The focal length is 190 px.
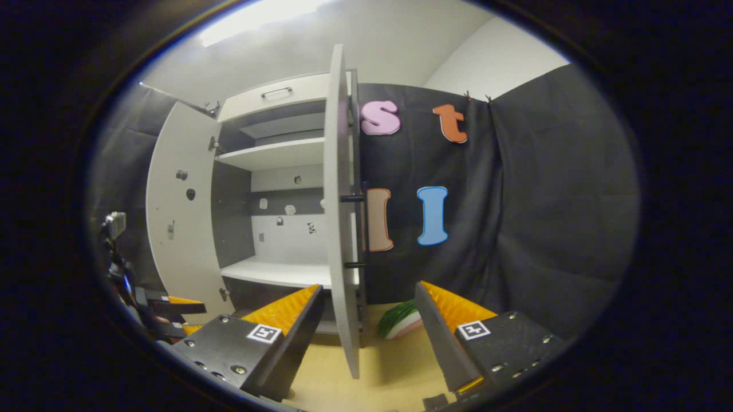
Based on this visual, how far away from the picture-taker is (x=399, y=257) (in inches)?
33.65

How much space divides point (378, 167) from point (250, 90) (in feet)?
2.230

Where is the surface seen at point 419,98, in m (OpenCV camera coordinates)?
(0.287, -0.700, 0.809)

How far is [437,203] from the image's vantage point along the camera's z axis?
84.5 cm

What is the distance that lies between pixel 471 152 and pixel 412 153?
35.4 cm

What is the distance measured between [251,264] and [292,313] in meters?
0.677

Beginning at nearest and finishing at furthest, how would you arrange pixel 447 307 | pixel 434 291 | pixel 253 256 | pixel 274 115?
pixel 447 307 < pixel 434 291 < pixel 274 115 < pixel 253 256

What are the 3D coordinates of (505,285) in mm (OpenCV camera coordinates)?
(803, 498, 759)

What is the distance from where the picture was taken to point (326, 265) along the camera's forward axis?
674mm

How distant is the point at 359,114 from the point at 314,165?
378 mm

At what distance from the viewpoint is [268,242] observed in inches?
29.26

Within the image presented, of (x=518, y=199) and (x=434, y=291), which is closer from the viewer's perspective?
(x=434, y=291)

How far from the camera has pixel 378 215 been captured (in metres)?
0.823

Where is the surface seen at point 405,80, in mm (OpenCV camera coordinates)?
(484, -1896, 1760)

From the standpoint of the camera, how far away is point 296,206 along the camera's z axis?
2.432ft

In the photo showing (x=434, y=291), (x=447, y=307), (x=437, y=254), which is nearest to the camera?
(x=447, y=307)

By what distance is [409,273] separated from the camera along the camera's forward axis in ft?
2.848

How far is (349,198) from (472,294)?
3.727ft

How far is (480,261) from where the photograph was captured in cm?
88.3

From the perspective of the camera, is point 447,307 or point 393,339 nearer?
point 447,307

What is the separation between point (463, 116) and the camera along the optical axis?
2.721 feet

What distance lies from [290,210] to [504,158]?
1.184 m

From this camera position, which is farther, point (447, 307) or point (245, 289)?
point (245, 289)
